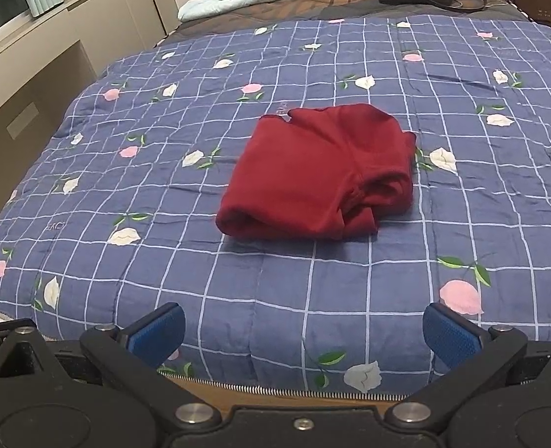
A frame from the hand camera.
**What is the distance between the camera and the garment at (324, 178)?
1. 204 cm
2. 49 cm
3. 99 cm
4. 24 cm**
2.

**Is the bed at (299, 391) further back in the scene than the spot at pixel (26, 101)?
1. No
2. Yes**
1.

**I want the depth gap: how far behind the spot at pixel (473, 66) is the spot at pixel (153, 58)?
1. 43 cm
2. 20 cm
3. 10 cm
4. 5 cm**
1.

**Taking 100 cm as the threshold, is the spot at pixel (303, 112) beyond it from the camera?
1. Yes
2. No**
2.

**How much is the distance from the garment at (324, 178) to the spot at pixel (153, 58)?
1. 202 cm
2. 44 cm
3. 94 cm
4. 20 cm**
3.

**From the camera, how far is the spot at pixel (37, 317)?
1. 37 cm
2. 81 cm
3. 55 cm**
3.

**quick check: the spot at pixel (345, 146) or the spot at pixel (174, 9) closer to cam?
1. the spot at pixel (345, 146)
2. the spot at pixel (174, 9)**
1.

